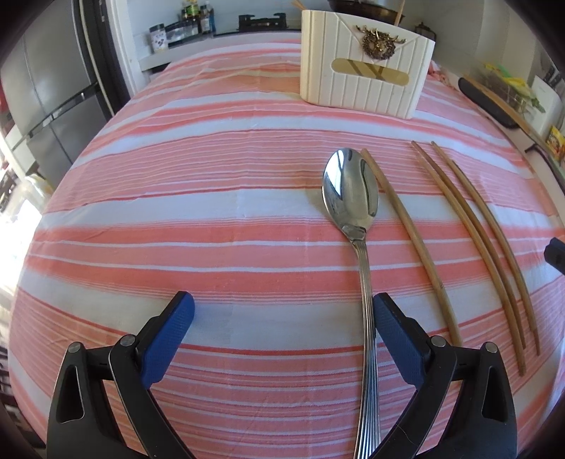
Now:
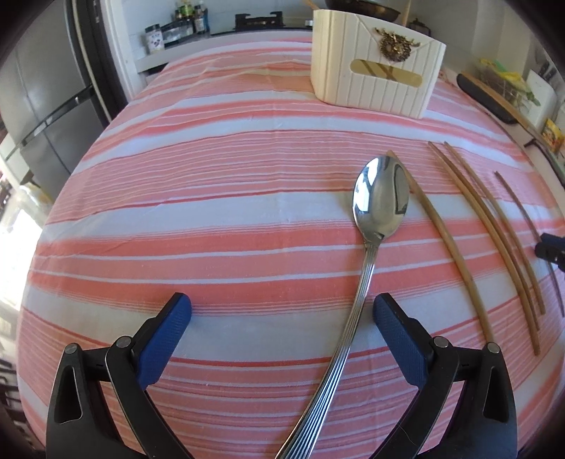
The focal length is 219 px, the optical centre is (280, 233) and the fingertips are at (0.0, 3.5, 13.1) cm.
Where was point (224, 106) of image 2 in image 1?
[209, 107]
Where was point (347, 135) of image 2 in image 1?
[321, 133]
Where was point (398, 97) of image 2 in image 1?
[383, 96]
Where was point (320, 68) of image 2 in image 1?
[303, 69]
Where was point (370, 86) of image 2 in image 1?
[353, 85]
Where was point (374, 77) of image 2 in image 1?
[358, 76]
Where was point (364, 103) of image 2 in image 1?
[347, 103]
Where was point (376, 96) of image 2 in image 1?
[360, 96]
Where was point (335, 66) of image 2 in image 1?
[317, 65]
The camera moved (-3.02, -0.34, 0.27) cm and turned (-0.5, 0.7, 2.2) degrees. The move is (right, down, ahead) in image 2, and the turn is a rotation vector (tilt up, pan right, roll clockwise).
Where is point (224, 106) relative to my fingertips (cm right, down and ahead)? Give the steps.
Same point in image 1: (209, 107)
Lens distortion: too large to triangulate
Estimated depth ≈ 22.4 cm
Right of the camera ≈ -6.8 cm
Down from the camera ≈ -15.3 cm
From the fingertips = (right, down, depth) − fingertips = (-6.8, -15.3, 22.4) − (0.0, 3.5, 13.1) = (-6.8, -18.8, 9.3) cm
Between the fingers? no
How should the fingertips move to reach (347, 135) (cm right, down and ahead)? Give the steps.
Same point in image 1: (321, 133)
Lens distortion: too large to triangulate
Estimated depth ≈ 18.8 cm
Right of the camera ≈ 6.4 cm
Down from the camera ≈ -9.5 cm
From the fingertips = (right, down, depth) − fingertips = (6.4, -9.5, 18.8) − (0.0, 3.5, 13.1) = (6.4, -13.0, 5.7) cm
Between the fingers? no
